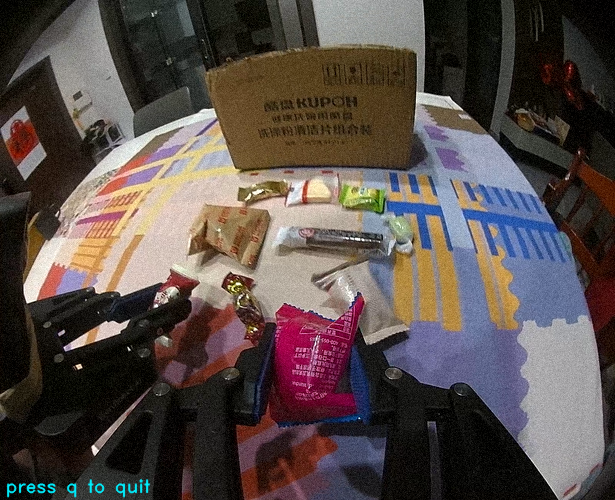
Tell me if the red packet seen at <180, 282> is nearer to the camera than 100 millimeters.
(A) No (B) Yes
(A) No
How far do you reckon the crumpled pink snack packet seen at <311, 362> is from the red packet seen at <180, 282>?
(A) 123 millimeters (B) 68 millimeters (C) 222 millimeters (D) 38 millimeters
(A) 123 millimeters
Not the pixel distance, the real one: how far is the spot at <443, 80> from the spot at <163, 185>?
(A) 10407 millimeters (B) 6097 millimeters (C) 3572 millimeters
(C) 3572 millimeters
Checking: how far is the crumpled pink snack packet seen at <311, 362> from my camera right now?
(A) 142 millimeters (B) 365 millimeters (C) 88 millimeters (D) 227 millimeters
(C) 88 millimeters
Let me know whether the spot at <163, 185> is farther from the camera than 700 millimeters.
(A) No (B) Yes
(A) No
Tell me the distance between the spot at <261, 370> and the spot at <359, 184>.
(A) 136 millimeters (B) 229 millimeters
(B) 229 millimeters
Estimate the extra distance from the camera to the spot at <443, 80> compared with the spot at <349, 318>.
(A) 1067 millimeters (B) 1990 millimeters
(B) 1990 millimeters
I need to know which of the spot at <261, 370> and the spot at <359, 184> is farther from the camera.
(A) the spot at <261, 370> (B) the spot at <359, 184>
(B) the spot at <359, 184>
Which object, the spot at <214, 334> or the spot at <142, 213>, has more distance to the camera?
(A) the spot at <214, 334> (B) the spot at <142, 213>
(B) the spot at <142, 213>
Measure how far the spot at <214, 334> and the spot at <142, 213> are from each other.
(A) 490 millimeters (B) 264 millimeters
(B) 264 millimeters
